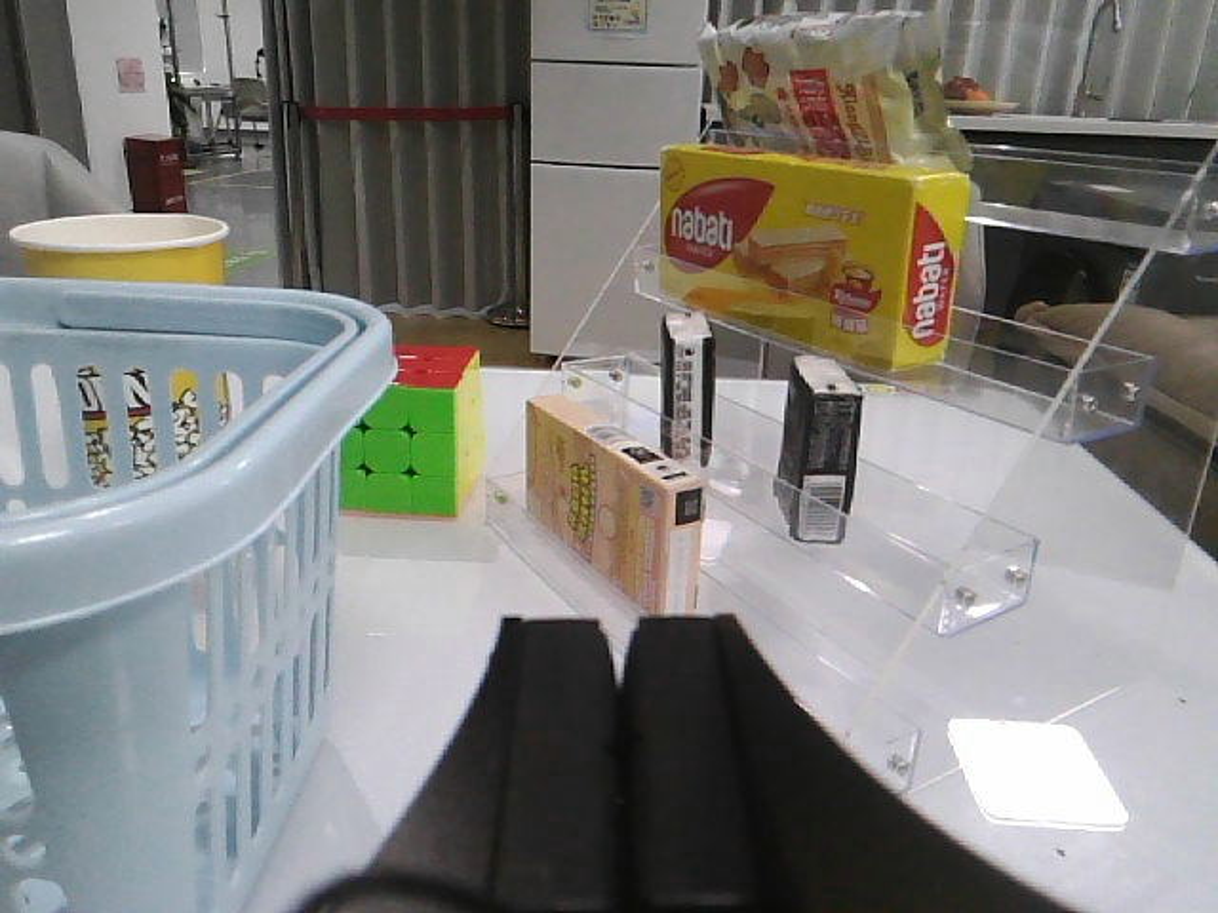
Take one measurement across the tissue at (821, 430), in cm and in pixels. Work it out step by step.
Real size ≈ 8.4 cm
Edges: (807, 541), (831, 360)
Size in the image = sqrt((831 - 807)^2 + (541 - 360)^2) = 183 px
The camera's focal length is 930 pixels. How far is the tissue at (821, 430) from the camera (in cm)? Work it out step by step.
Distance = focal length * real size / size in the image = 930 * 8.4 / 183 = 42.7 cm
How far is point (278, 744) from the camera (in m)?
0.33
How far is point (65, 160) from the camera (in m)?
1.62
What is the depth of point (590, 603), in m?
0.51
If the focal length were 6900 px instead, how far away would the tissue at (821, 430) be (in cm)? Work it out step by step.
Distance = focal length * real size / size in the image = 6900 * 8.4 / 183 = 316.7 cm
